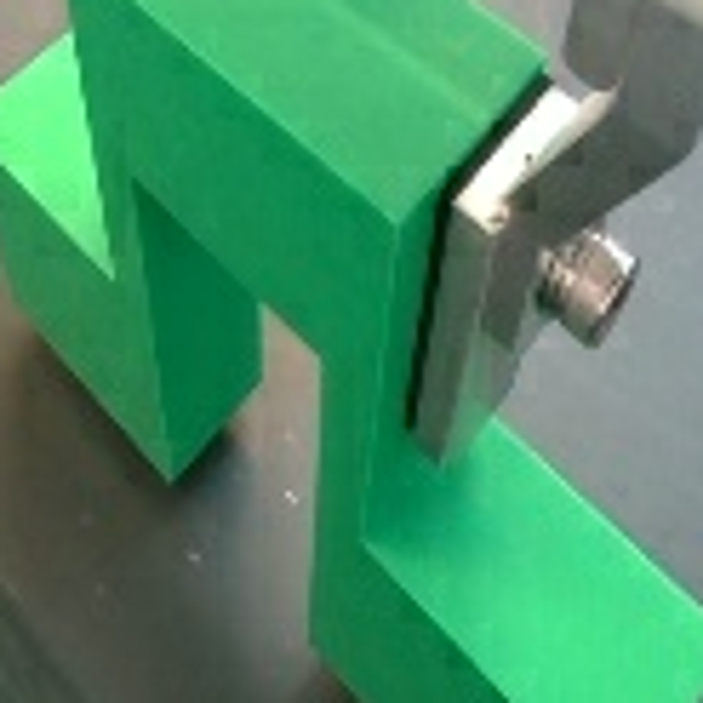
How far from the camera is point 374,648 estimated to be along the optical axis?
0.16m

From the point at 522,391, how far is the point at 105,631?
0.373ft

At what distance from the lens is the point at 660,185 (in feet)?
0.90

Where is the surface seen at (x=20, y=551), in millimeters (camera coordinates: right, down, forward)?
(-77, 35, 198)

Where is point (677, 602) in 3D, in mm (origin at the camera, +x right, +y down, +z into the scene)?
(52, 31, 148)

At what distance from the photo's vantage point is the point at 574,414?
0.23 m

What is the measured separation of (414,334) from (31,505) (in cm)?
11.9

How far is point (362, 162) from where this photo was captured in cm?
11.0

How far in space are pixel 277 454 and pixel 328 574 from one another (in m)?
0.06

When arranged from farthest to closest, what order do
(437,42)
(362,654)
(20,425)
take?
(20,425) → (362,654) → (437,42)

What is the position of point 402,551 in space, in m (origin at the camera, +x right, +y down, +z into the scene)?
(0.008, 0.025, 0.147)

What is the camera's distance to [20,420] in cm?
21.3

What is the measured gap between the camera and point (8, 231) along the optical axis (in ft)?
0.66

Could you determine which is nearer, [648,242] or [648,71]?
[648,71]

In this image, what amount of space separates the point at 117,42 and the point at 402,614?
81 mm

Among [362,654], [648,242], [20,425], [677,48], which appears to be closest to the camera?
[677,48]

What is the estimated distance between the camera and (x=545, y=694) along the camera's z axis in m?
0.14

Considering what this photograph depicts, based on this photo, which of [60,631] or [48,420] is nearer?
[60,631]

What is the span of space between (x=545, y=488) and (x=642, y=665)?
0.03 meters

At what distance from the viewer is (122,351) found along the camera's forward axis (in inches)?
7.27

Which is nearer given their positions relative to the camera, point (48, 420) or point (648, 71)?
point (648, 71)

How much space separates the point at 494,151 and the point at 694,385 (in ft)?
0.48

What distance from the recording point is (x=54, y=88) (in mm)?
196
